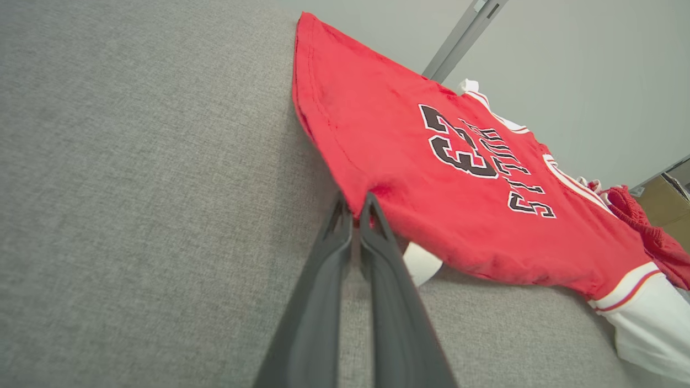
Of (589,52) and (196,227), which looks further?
(589,52)

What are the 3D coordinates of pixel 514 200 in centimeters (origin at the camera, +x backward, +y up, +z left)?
(-25.5, -0.6, -16.3)

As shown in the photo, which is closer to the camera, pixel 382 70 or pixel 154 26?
pixel 154 26

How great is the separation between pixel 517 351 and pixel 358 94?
23.0cm

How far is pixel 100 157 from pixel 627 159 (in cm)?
135.4

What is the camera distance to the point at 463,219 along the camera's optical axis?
0.645 feet

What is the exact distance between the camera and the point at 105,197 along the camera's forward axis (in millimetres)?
118

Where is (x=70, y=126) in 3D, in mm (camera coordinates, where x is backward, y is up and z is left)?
(-126, 33, 134)

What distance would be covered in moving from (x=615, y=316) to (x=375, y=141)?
0.811 ft

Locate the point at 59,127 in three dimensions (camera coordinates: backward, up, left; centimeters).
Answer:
(-12.3, 3.2, 13.8)

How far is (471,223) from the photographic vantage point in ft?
0.65

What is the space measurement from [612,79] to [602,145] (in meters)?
0.26

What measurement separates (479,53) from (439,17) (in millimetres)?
145

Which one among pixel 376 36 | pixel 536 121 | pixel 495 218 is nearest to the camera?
pixel 495 218

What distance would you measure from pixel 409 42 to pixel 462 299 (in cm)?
64.1

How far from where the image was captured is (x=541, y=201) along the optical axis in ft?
0.92

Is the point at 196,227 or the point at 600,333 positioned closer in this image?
the point at 196,227

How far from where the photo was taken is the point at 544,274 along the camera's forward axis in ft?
0.66

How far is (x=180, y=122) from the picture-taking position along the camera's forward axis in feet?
0.50

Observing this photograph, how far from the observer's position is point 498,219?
0.725 ft

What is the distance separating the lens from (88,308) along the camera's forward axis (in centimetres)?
9.8

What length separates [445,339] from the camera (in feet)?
0.51

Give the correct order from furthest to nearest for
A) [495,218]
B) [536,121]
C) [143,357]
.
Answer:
[536,121], [495,218], [143,357]
